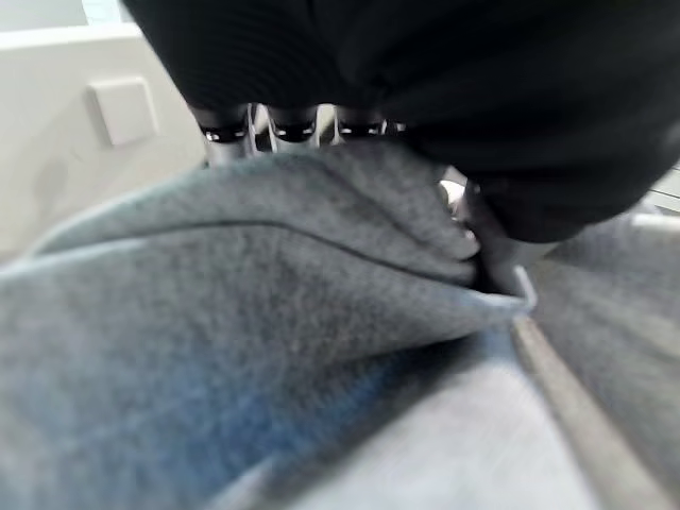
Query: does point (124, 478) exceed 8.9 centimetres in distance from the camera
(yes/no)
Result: no
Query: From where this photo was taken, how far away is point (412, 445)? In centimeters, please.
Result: 6.9
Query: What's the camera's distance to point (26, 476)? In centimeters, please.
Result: 5.2
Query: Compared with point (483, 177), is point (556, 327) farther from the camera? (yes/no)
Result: yes
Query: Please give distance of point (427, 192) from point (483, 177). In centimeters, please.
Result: 1.3
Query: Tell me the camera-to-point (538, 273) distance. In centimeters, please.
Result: 9.4
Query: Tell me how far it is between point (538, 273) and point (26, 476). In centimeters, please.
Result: 11.7
